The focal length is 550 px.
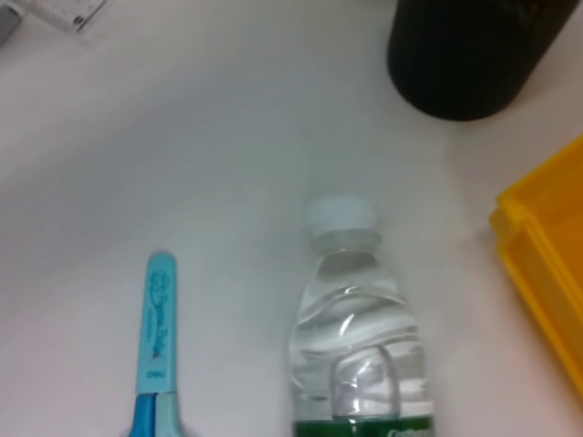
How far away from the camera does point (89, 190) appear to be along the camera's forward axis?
0.30 meters

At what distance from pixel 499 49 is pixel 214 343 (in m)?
0.19

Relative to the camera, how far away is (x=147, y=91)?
1.036 feet

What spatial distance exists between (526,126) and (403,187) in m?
0.08

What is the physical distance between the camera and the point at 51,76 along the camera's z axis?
0.32 meters

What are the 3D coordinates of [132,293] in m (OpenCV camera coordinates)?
(-0.083, 0.037, 0.280)

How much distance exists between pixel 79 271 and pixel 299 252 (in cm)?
11.2

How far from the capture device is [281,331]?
0.27 m

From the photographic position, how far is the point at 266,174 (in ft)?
0.98

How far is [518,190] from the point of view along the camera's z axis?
0.781 feet

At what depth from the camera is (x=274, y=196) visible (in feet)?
0.97

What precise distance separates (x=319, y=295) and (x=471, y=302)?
7.8cm

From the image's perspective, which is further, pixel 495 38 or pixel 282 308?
pixel 282 308

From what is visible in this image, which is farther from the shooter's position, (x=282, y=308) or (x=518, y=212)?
(x=282, y=308)

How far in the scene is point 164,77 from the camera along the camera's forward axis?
1.045ft

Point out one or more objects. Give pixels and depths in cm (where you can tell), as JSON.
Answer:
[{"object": "ruler", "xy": [67, 10]}, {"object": "clear bottle", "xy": [359, 336]}, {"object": "pen holder", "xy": [468, 55], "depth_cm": 25.3}]

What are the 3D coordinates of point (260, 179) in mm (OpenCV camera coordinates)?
(-20, -22, 298)
